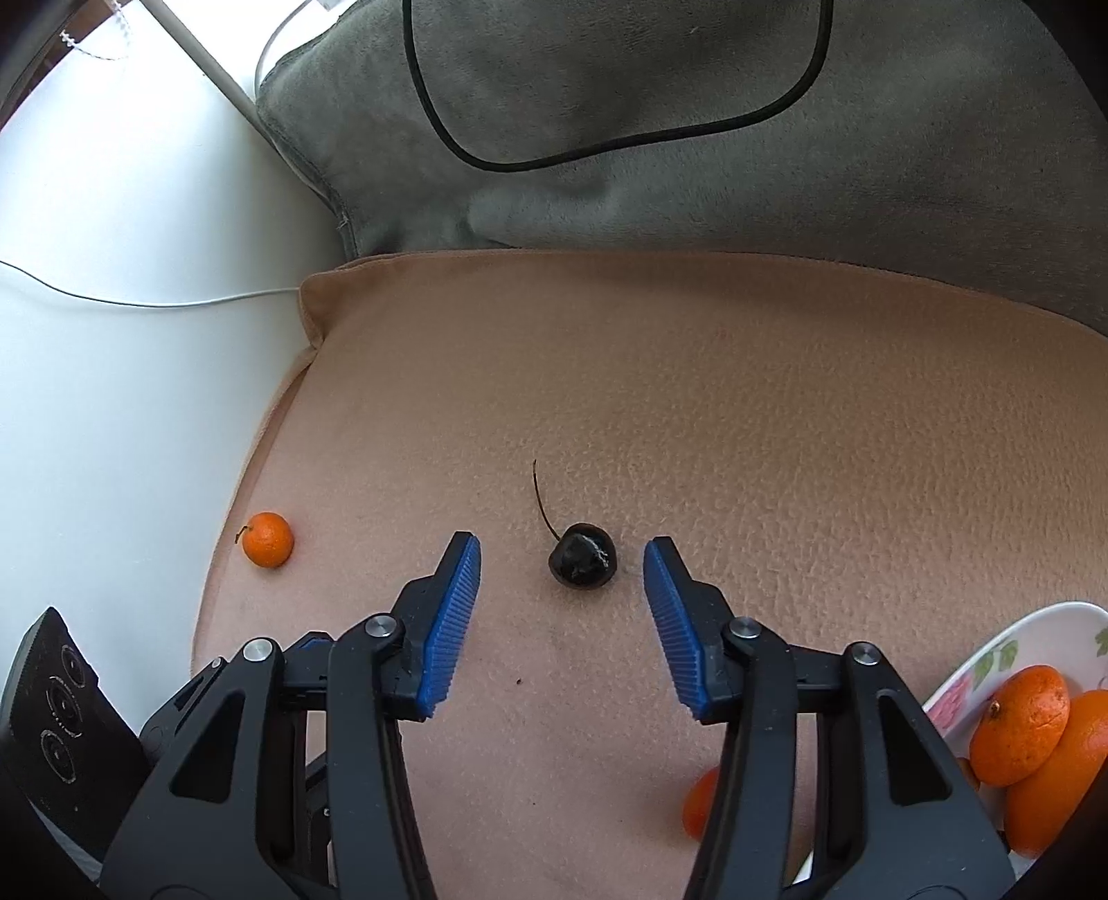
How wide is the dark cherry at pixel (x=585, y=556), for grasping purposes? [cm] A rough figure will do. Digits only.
2
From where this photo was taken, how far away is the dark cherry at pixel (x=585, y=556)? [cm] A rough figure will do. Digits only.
15
